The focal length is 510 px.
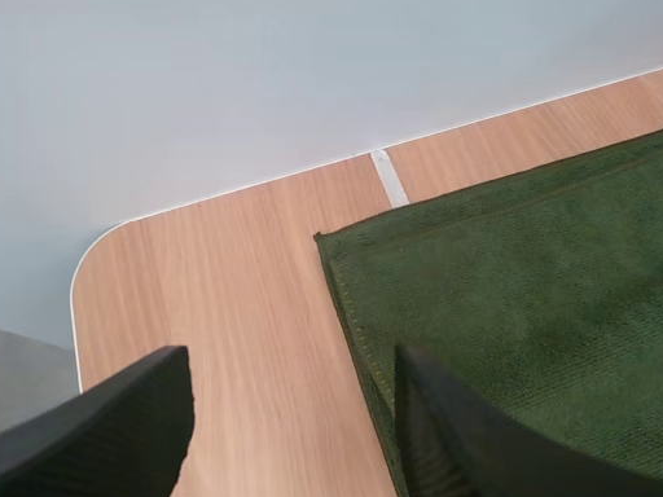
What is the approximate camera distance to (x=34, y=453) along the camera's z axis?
6.9cm

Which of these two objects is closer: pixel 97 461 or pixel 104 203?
pixel 97 461

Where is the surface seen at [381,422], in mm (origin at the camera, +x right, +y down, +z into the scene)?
(28, 97, 281)

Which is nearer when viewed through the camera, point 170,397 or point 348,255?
point 170,397

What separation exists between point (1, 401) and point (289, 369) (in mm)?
700

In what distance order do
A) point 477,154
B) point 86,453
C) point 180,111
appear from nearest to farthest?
point 86,453, point 180,111, point 477,154

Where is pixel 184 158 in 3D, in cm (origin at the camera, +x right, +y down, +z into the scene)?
(-8.4, -5.2, 29.1)

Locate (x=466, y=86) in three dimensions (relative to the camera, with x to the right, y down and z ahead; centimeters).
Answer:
(8.4, -10.1, 30.7)

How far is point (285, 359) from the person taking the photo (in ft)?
0.981

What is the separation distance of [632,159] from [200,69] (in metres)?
0.281

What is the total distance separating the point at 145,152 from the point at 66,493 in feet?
0.751

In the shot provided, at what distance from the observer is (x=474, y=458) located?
2.56 inches

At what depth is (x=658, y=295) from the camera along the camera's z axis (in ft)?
0.971

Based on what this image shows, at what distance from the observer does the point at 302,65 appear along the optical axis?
0.814ft

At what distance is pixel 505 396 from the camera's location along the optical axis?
28.1cm

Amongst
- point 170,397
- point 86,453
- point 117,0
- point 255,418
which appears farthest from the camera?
point 255,418

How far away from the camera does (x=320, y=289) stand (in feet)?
1.025

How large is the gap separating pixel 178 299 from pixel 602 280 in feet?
0.857

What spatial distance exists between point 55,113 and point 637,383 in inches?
13.09

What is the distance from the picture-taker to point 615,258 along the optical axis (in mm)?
305

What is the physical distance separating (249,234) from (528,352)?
185 millimetres

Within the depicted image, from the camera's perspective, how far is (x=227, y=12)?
205mm

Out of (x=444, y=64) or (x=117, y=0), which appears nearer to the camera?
(x=117, y=0)
